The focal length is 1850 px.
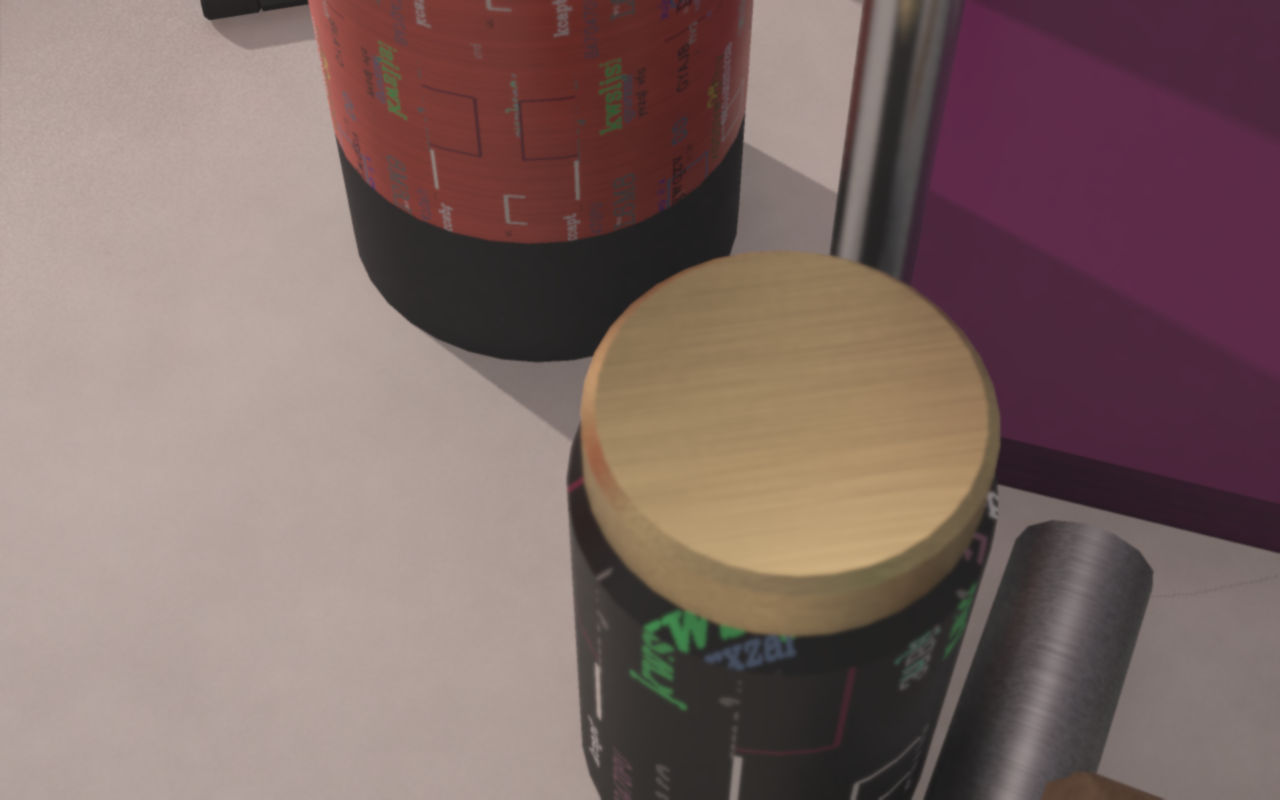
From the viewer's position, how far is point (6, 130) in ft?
1.434

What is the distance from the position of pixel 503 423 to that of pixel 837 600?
0.508 feet

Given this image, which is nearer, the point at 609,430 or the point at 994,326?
the point at 609,430

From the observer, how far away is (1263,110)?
41.8 centimetres

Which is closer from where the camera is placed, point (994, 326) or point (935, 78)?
point (935, 78)

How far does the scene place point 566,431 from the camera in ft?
1.273

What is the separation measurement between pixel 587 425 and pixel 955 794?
0.106 meters

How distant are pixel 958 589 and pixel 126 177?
24.5 cm

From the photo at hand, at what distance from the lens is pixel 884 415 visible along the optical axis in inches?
10.18

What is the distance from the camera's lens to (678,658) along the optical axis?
0.262 metres

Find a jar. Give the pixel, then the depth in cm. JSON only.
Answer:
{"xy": [776, 532], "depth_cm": 24.8}

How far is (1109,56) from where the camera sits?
42.8cm

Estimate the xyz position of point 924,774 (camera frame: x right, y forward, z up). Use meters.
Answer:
(0.053, 0.344, -0.070)

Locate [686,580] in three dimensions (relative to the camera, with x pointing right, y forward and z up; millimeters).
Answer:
(6, 249, -24)

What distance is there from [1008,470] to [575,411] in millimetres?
90

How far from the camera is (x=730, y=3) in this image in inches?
13.50

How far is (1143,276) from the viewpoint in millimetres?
391

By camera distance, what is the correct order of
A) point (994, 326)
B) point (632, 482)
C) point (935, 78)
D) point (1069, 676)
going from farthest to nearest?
1. point (994, 326)
2. point (1069, 676)
3. point (935, 78)
4. point (632, 482)
